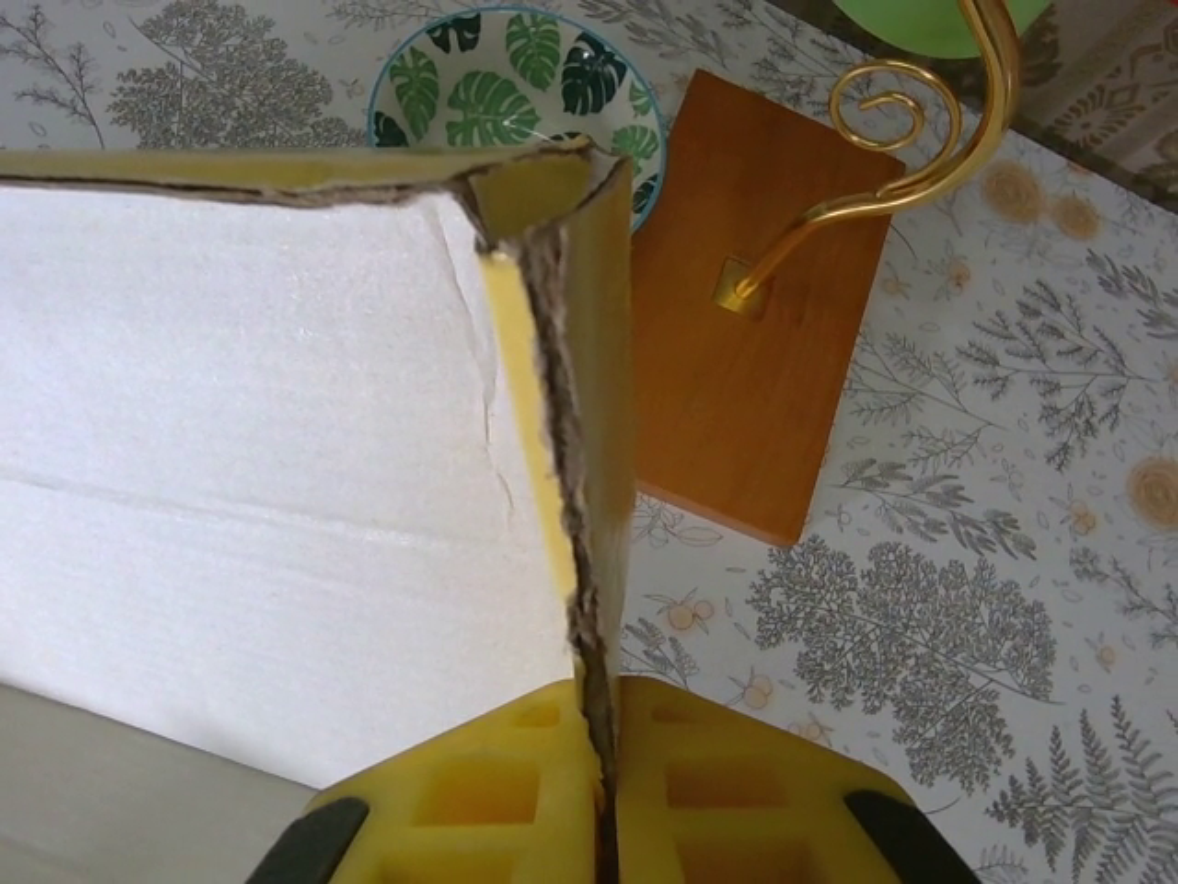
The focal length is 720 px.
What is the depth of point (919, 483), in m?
0.351
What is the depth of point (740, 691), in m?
0.314
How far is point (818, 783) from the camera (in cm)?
6.4
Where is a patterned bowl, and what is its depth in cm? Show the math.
Position in the image: (501, 74)
Endpoints: (392, 56), (664, 145)
Apparent size = √((664 - 392)² + (145 - 56)²) = 286 px
Actual size ≈ 11.7 cm
Depth = focal length × actual size / apparent size = 720 × 11.7 / 286 = 29.5 cm
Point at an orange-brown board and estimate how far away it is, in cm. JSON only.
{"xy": [739, 395], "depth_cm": 32.6}
